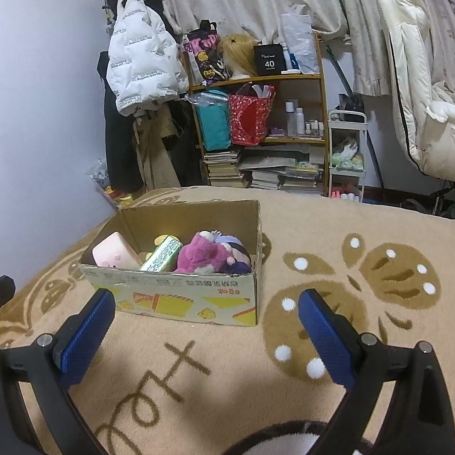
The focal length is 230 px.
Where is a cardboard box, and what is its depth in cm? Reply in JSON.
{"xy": [214, 299], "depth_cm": 26.3}
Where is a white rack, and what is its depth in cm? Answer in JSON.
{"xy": [333, 123], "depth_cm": 87.6}
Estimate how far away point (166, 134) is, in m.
1.230
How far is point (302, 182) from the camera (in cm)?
116.9
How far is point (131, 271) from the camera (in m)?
0.260
